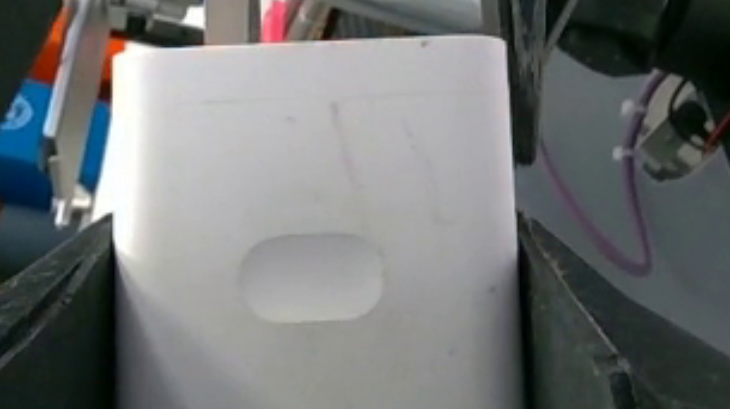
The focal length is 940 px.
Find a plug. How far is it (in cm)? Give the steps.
Location: (312, 261)
Edges: (116, 263), (515, 253)
Size in the image = √((515 - 116)² + (263 - 253)²) = 399 px
True size ≈ 5.1 cm
Depth = focal length · true size / size in the image = 940 · 5.1 / 399 = 12.0 cm
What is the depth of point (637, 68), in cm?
48.7
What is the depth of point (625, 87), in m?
0.636
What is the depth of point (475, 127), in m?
0.121
